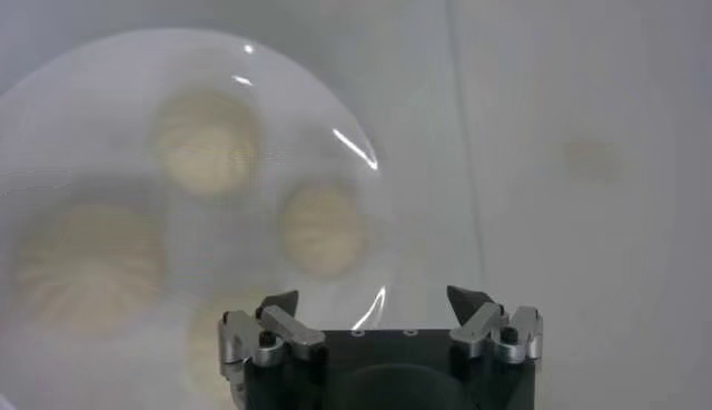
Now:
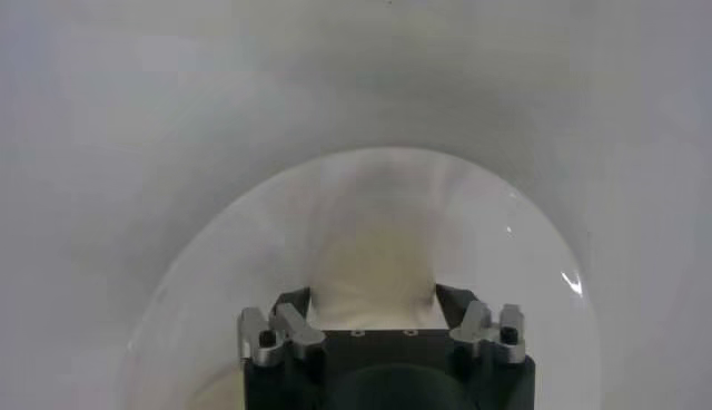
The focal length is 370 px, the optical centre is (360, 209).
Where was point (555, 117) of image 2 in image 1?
[359, 29]
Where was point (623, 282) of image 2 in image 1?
[423, 155]
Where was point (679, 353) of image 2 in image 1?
[468, 212]
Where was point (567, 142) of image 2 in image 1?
[370, 48]
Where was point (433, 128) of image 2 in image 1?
[264, 22]
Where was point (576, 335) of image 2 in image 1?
[393, 190]
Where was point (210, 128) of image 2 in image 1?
out of view
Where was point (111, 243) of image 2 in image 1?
out of view
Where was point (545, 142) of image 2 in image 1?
[354, 46]
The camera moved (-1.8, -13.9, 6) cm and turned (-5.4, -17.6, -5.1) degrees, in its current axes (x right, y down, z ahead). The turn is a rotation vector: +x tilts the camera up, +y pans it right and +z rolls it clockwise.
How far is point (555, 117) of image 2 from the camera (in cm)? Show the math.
Match in image 1: (359, 29)
Lens distortion: small
Without the rotation = (359, 29) rotated by (5.4, 17.6, 5.1) degrees = (500, -22)
Disparity in y = -22 - 117 = -139 px
Pixels from centre = -22 - 209 = -231 px
Depth = (focal length * move down - pixels from centre * move ahead) / disparity = (370 * (-13.9) - (-231) * 6) / (-139) = (-5143 - (-1386)) / (-139) = -3757 / (-139) = 27.0 cm
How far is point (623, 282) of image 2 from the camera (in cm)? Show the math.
Match in image 1: (423, 155)
Lens distortion: small
Without the rotation = (423, 155) rotated by (5.4, 17.6, 5.1) degrees = (560, 122)
Disparity in y = 122 - 282 = -160 px
Pixels from centre = 122 - 209 = -87 px
Depth = (focal length * move down - pixels from centre * move ahead) / disparity = (370 * (-13.9) - (-87) * 6) / (-160) = (-5143 - (-522)) / (-160) = -4621 / (-160) = 28.9 cm
